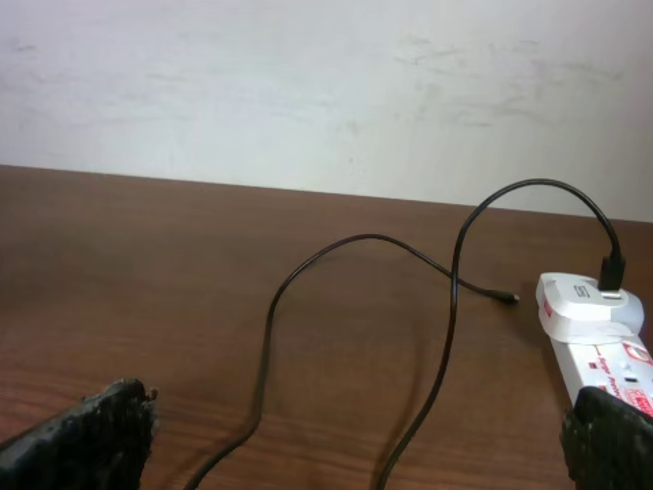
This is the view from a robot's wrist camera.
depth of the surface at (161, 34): 58 centimetres.
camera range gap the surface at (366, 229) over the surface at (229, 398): 23 centimetres.
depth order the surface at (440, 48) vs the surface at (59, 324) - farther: The surface at (440, 48).
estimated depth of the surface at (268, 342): 37 centimetres.
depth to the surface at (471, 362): 34 centimetres.
